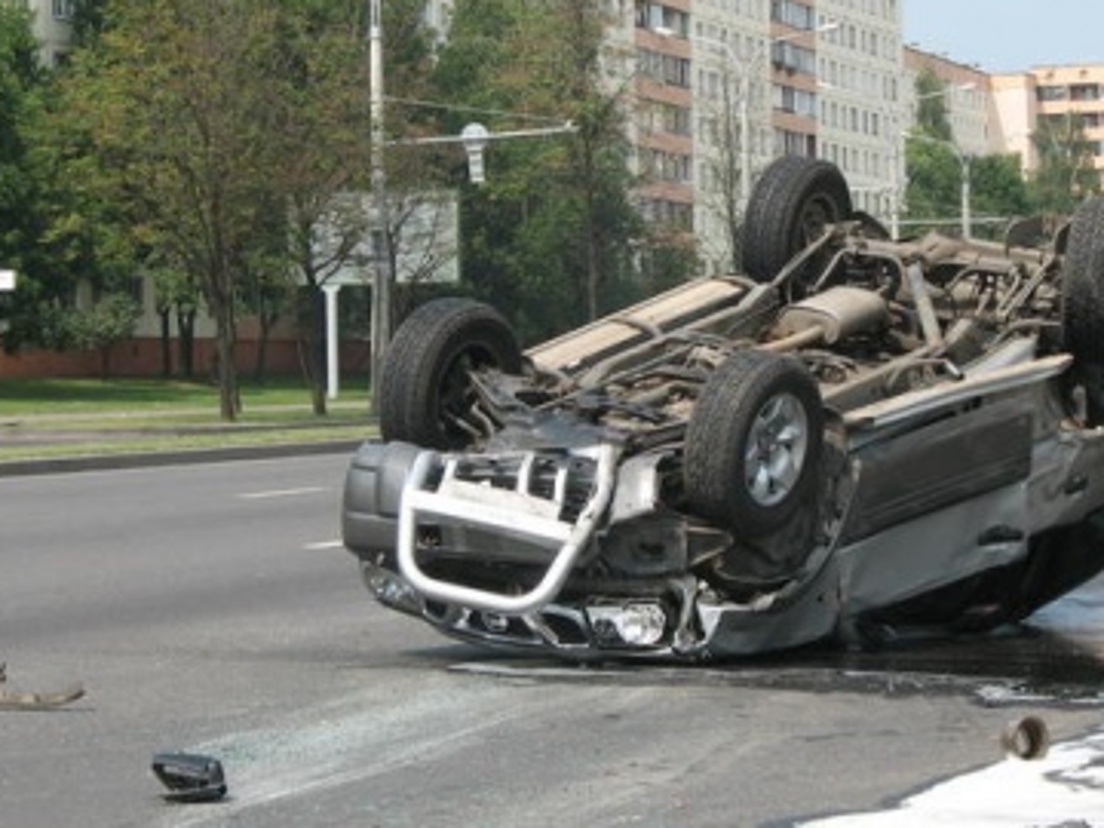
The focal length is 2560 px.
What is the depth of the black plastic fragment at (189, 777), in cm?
741.4
